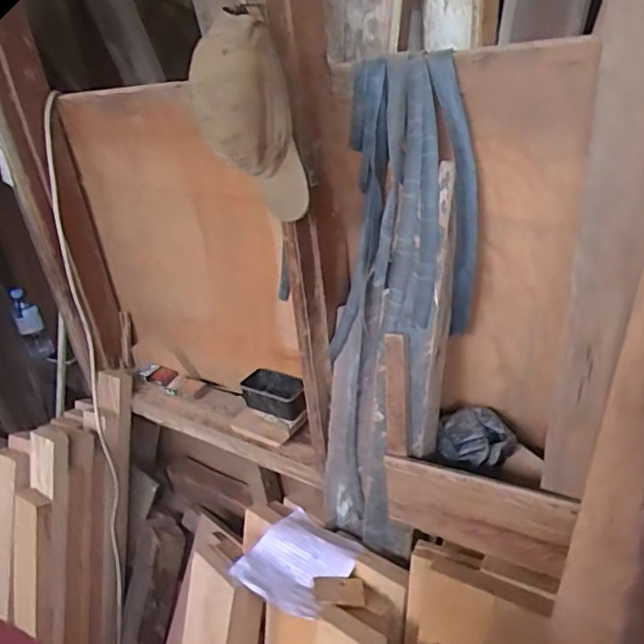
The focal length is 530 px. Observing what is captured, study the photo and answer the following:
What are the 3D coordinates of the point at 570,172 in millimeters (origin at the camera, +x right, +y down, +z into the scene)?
(309, -187, 665)

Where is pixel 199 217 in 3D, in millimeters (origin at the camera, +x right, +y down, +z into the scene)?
(-242, -207, 1054)

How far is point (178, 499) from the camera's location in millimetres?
1397

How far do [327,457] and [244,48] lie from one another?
0.68 m

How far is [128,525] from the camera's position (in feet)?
4.32

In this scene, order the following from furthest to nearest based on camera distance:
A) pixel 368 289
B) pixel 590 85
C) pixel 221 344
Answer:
pixel 221 344
pixel 368 289
pixel 590 85

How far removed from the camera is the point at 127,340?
133.7 centimetres

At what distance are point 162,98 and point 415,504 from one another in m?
0.75

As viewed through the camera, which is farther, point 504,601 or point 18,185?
point 18,185

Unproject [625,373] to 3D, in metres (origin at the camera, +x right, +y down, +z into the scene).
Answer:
(0.272, 0.046, 0.479)

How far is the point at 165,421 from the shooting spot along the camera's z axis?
48.89 inches

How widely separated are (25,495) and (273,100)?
39.55 inches

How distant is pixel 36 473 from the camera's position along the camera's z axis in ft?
3.73

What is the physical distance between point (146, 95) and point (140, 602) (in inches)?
45.52

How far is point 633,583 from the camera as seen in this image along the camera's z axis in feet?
1.69

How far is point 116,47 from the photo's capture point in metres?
1.18

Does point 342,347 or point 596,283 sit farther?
point 342,347

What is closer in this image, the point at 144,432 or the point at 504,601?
the point at 504,601

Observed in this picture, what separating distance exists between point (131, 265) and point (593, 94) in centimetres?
98.6

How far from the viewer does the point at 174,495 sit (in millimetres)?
1407

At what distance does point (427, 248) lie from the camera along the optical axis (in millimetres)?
746

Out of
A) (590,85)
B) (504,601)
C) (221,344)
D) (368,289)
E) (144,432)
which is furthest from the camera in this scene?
(144,432)

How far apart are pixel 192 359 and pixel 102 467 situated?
1.055ft
